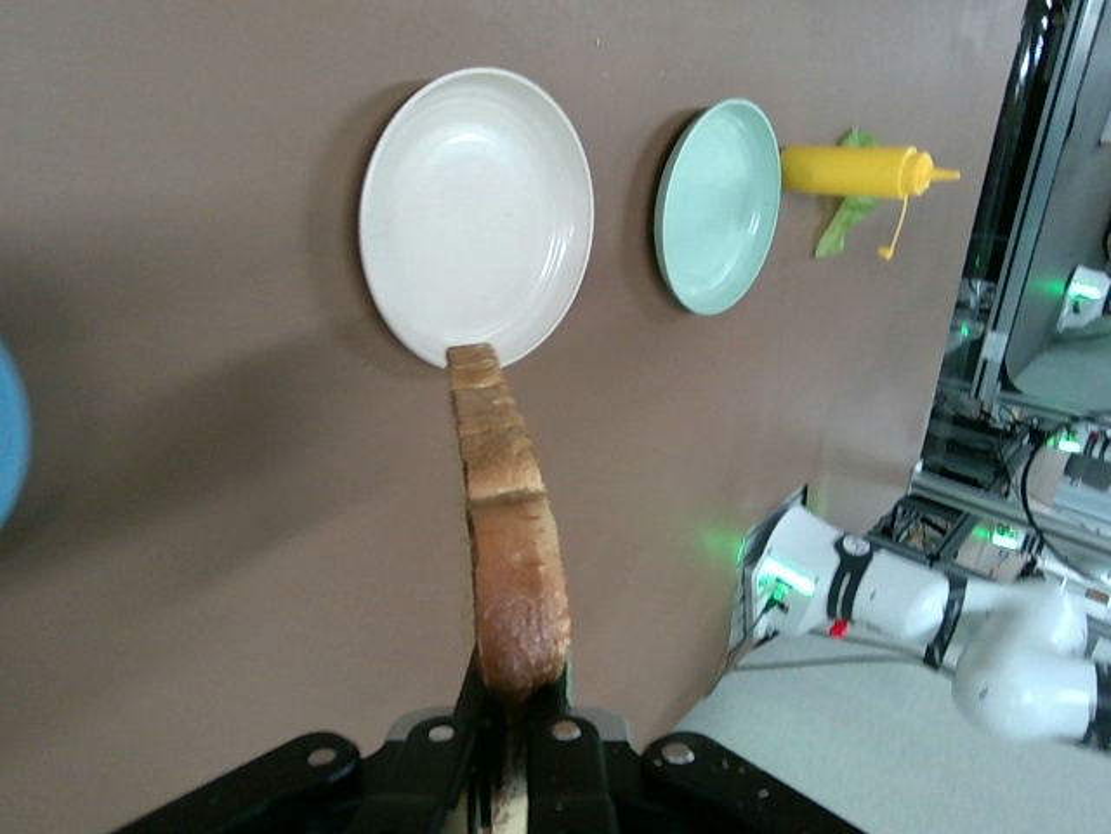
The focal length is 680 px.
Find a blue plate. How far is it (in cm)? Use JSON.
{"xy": [719, 190], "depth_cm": 66.9}
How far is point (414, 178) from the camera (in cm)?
42.8
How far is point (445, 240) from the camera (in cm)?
46.0
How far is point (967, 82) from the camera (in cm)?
107.4
